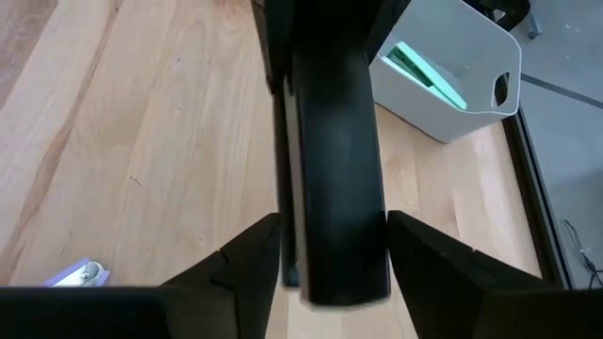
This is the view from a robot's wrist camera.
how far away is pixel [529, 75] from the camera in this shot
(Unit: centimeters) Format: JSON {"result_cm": 220}
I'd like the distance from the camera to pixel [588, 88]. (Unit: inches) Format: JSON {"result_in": 95}
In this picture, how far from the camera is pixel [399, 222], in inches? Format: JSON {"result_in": 4}
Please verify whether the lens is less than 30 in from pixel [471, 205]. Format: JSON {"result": true}
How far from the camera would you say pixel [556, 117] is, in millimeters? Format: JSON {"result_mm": 2113}
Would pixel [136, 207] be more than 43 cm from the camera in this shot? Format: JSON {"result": false}
